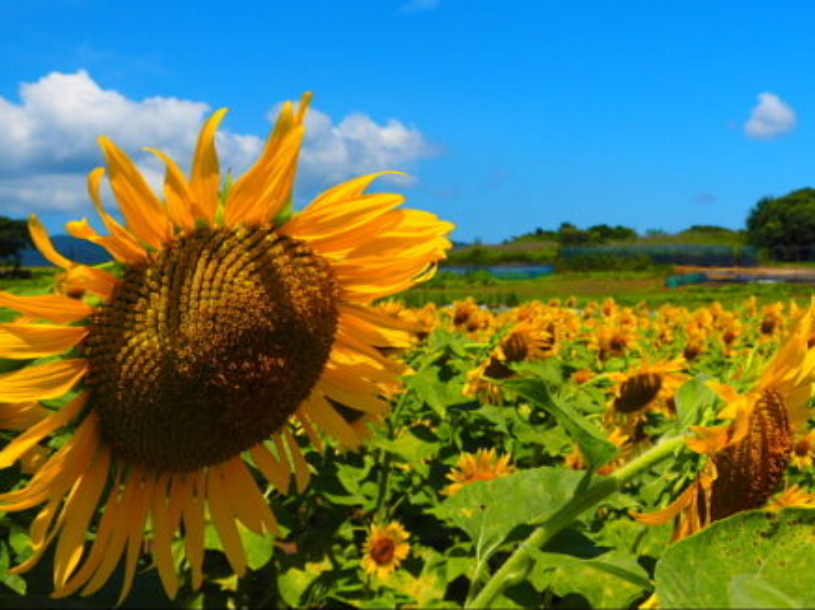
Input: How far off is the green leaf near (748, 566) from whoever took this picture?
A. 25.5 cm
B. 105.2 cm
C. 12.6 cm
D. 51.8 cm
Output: B.
